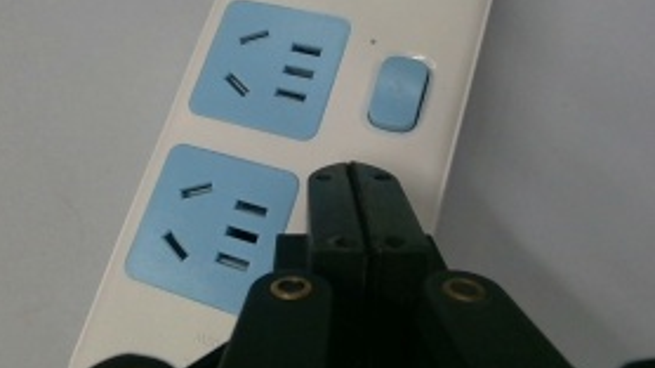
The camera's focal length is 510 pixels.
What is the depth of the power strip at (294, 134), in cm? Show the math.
Physical size ≈ 6.9 cm
Opposite edges: (180, 89), (441, 194)
Apparent size = √((441 − 180)² + (194 − 89)²) = 281 px
Depth = focal length × physical size ÷ apparent size = 510 × 6.9 ÷ 281 = 12.5 cm
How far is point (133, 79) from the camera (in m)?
0.169
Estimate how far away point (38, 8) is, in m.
0.186
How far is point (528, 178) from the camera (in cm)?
13.6
